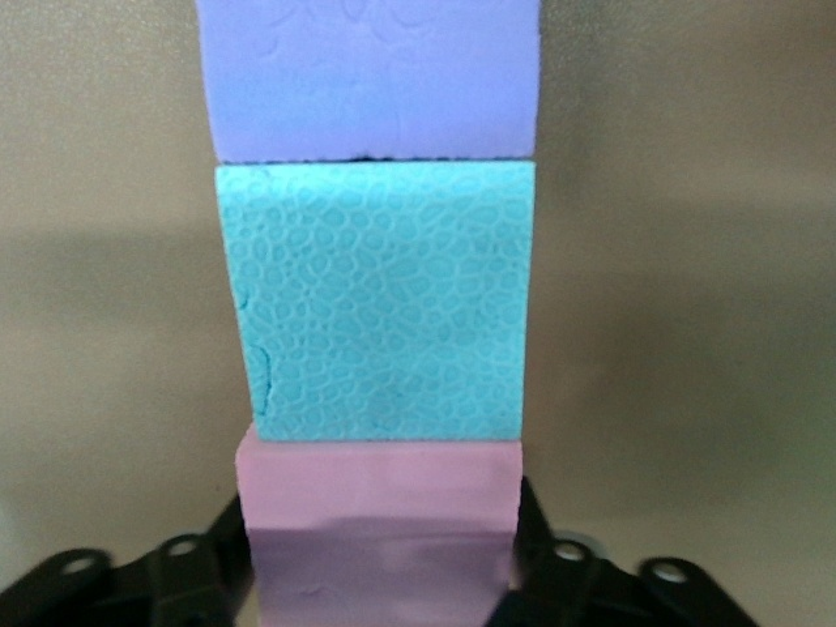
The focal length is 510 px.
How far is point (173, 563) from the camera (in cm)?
10.5
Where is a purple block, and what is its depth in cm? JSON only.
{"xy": [370, 72], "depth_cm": 8.9}
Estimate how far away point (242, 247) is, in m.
0.10
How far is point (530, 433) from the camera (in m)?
0.18
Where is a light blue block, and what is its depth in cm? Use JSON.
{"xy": [378, 301], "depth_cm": 10.2}
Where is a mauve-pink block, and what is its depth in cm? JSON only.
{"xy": [378, 502], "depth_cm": 11.6}
